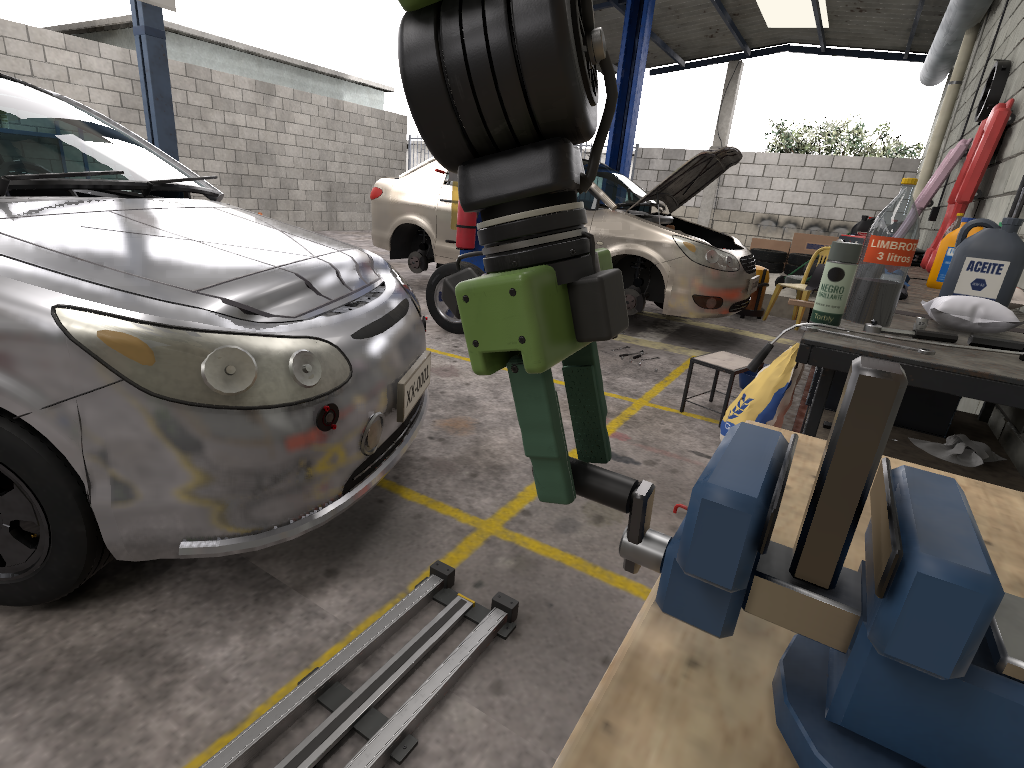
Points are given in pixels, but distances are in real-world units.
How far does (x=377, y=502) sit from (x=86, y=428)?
3.277ft

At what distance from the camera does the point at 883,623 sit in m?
0.234

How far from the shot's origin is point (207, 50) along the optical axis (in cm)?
1069.8

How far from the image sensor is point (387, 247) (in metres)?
5.972

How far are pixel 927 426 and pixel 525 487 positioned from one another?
141.1 centimetres

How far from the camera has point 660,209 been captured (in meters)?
5.800

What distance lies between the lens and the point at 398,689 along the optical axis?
1291 mm

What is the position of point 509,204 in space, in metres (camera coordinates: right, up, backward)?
(-0.001, 0.095, -0.286)

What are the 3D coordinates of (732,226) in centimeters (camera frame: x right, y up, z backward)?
(394.3, 281.6, -961.8)

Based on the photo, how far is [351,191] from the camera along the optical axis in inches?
465.92

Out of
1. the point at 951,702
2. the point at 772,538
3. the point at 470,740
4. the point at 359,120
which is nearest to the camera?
the point at 951,702

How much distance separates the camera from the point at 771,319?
6.312m

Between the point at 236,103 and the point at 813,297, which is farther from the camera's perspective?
the point at 236,103

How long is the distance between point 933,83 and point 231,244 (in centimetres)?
976.2

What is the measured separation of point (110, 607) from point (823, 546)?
1.784m

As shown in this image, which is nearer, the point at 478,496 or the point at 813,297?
the point at 478,496

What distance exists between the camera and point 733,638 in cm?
35.6

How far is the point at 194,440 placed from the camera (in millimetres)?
1242

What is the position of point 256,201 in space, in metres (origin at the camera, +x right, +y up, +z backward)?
(-4.768, 3.406, -10.039)

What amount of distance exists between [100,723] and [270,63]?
13.930m

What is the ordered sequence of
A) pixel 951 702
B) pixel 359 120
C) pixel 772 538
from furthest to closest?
pixel 359 120 > pixel 772 538 > pixel 951 702

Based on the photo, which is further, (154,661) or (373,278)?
(373,278)

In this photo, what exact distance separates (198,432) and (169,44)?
12.405 meters
